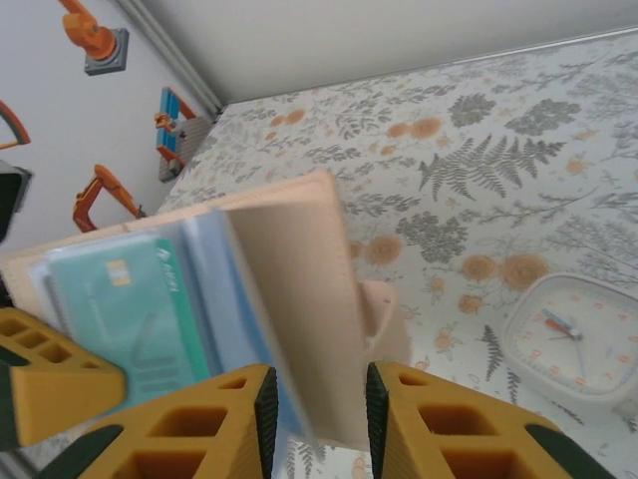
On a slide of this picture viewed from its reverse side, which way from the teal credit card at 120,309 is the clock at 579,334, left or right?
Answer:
left
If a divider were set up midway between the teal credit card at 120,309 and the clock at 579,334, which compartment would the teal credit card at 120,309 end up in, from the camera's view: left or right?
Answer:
left
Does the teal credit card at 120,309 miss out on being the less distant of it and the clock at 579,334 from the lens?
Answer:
no
